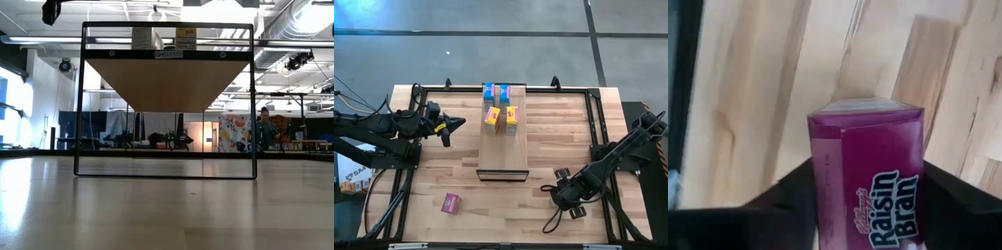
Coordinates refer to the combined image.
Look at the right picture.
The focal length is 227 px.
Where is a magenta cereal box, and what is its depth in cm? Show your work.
Pixel: (867, 173)
Edges: (814, 173), (922, 173)
Size in pixels = 922 - 814 = 108 px
True size: about 3.7 cm
Distance from the camera = focal length * true size / size in pixels = 227 * 3.7 / 108 = 7.8 cm
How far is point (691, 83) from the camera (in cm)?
21.5
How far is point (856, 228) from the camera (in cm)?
7.5
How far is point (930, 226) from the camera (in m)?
0.080
